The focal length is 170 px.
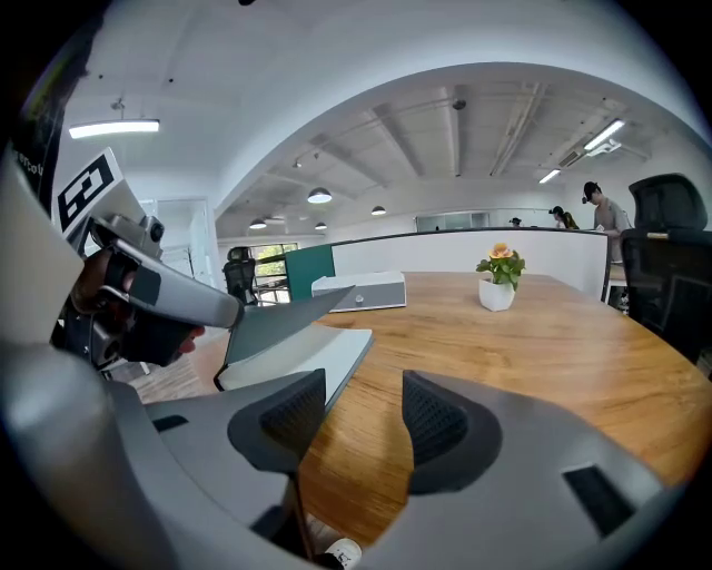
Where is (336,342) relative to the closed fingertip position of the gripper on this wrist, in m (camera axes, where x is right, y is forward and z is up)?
(-0.033, 0.167, -0.039)

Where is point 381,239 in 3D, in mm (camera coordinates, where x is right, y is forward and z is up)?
(134, 1050, 305)

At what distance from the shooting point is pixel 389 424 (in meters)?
0.13

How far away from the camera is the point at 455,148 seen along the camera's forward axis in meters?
3.15

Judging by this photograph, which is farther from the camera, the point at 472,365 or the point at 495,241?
the point at 495,241

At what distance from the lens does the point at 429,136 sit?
2.97m

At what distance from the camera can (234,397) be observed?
0.193ft

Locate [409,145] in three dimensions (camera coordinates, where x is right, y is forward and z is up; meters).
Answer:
(1.233, 3.355, 3.531)

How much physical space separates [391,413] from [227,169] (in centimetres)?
355.1

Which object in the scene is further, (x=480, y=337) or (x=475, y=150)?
(x=475, y=150)

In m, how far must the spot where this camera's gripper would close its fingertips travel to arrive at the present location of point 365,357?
0.15

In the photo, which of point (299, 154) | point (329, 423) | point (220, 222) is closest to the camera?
point (329, 423)

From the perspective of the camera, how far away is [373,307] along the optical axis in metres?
0.43

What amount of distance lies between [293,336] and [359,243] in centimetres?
92.8

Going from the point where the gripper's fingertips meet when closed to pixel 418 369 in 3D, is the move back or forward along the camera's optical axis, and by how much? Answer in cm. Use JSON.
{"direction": "forward", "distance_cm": 10.0}

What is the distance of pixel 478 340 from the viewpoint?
244 mm

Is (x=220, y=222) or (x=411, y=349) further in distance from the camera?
(x=220, y=222)

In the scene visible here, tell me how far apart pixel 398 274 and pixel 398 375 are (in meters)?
0.30

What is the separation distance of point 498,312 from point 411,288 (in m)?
0.32

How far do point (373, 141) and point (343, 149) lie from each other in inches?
28.67

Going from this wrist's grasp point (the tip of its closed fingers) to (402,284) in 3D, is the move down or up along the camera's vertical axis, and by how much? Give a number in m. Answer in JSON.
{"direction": "up", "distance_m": 0.061}

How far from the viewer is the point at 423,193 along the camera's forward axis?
4.87 metres

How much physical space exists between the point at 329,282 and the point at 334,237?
230.34 inches

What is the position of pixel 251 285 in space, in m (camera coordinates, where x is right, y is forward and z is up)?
(-1.413, 1.981, 0.027)

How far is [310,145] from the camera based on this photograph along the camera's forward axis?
278.1 cm

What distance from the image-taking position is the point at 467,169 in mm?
4037

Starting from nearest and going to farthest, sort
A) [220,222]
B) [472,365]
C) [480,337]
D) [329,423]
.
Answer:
[329,423] < [472,365] < [480,337] < [220,222]
